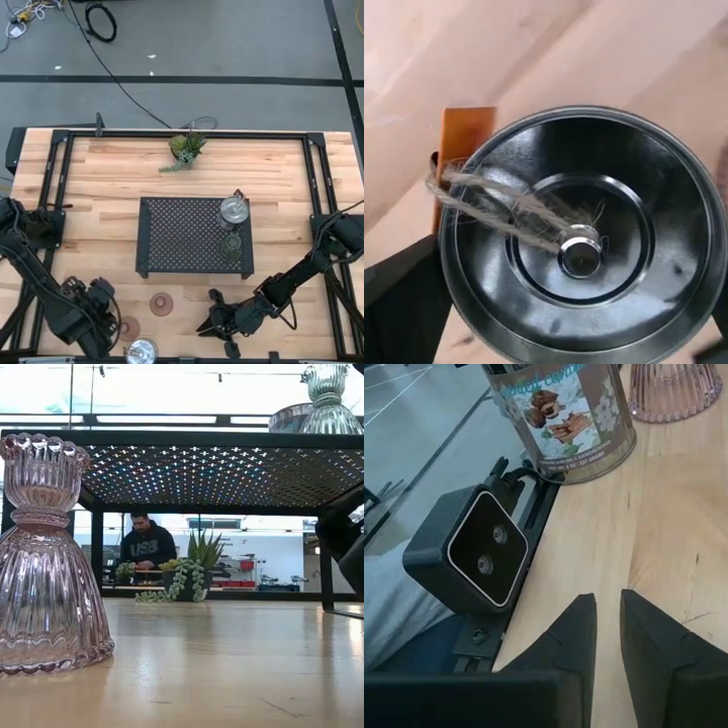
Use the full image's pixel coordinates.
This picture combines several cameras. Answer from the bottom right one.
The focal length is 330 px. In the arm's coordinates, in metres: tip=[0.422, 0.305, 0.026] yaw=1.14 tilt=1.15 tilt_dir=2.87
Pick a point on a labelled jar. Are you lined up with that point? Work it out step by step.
Labelled jar: at (562, 415)
Spot straight below the gripper: (633, 651)
Gap right in the image ≈ -0.016 m
Gap up in the image ≈ 0.121 m
Image right, in the arm's axes = (cos(yaw), sin(yaw)) = (cos(1.14), sin(1.14)) = (0.418, 0.909)
Image up, in the arm's axes = (-sin(yaw), cos(yaw)) = (-0.909, 0.418)
Move = gap right · image right + gap up · image up = -0.016 · (0.418, 0.909) + 0.121 · (-0.909, 0.418) = (-0.117, 0.036) m
Goal = tip + move = (0.422, 0.305) + (-0.117, 0.036) = (0.305, 0.341) m
Length of the move = √((-0.117)² + 0.036²) = 0.122 m
Lined up (within 0.02 m)? 0.122 ≥ 0.02, so no
